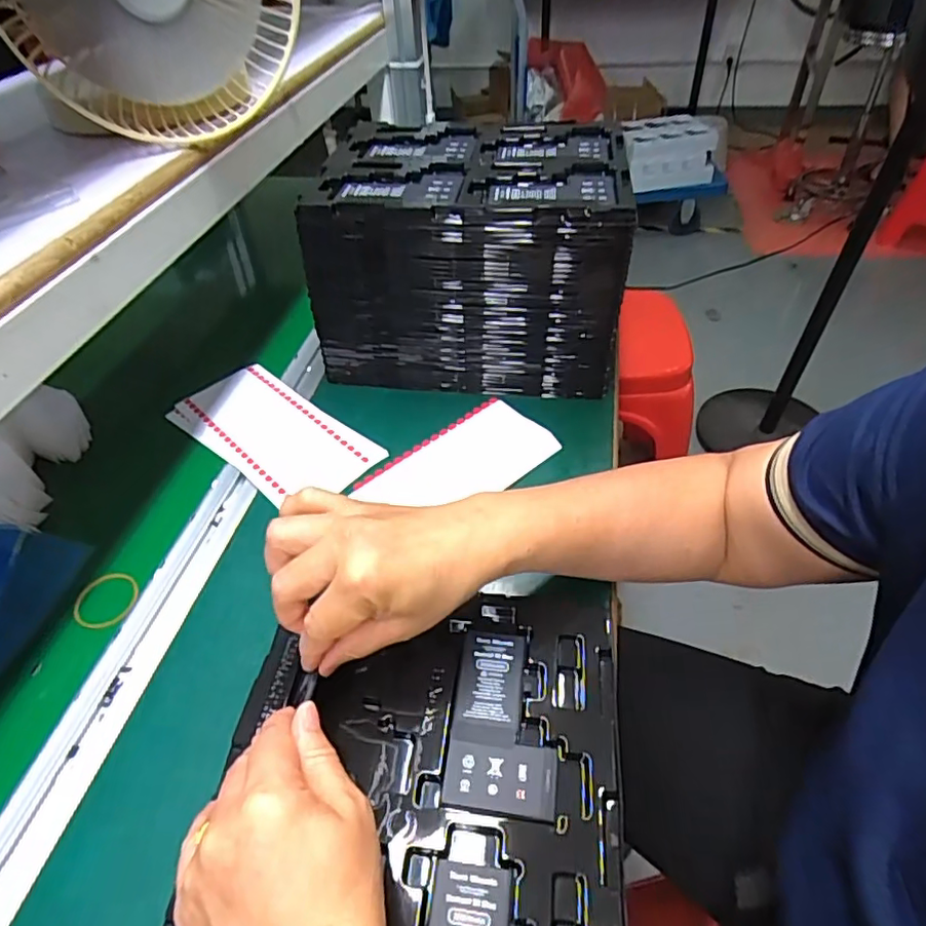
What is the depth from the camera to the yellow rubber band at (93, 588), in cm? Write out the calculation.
Edges: (74, 601), (136, 601)
True size across the line of sight ≈ 4.6 cm
Size in pixels = 136 - 74 = 62 px
Focal length ≈ 600 px
Depth = focal length * true size / size in pixels = 600 * 4.6 / 62 = 44.5 cm
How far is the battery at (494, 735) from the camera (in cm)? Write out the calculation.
Edges: (521, 635), (496, 813)
True size across the line of sight ≈ 10.7 cm
Size in pixels = sqrt((521 - 496)^2 + (813 - 635)^2) = 180 px
Depth = focal length * true size / size in pixels = 600 * 10.7 / 180 = 35.7 cm
